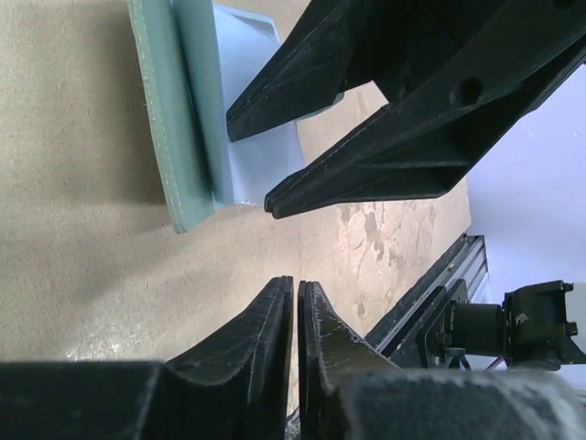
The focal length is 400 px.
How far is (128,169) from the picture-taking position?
0.170 metres

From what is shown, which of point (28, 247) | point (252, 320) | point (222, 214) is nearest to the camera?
point (252, 320)

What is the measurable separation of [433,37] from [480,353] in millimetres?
419

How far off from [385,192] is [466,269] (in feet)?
1.684

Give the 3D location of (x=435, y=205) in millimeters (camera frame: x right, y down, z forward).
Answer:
(191, -19, 518)

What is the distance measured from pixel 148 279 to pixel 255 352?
10.5 cm

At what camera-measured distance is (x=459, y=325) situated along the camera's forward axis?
1.538ft

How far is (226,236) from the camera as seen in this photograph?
0.696ft

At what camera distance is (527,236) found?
679 mm

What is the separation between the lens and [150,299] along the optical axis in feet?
0.570

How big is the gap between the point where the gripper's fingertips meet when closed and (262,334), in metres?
0.056

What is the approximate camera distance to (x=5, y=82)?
0.449ft

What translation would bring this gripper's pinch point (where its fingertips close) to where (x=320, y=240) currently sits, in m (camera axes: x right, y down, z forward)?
(0.019, -0.010, 0.137)

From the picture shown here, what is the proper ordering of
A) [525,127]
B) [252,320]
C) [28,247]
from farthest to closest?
[525,127], [28,247], [252,320]

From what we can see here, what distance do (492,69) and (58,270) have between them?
0.519 feet

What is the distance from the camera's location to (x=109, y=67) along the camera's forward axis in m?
0.167

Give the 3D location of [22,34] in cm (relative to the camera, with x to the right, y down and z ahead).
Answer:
(-9.4, -6.4, 14.2)

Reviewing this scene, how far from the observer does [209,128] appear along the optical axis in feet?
0.548

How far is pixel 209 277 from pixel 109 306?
0.052 metres

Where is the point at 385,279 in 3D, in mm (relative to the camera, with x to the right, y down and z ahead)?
(88, 56, 373)

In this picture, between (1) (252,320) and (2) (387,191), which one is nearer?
(1) (252,320)

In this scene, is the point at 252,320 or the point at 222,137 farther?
the point at 222,137

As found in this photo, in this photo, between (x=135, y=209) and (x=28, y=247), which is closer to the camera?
(x=28, y=247)

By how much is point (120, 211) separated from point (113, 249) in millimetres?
16

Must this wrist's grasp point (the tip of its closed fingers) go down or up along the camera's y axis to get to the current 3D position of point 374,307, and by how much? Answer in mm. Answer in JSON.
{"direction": "down", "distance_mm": 53}

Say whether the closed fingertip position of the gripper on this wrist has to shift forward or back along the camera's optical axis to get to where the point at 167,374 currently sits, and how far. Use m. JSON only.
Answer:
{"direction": "back", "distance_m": 0.109}

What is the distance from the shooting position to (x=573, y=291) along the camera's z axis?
394 millimetres
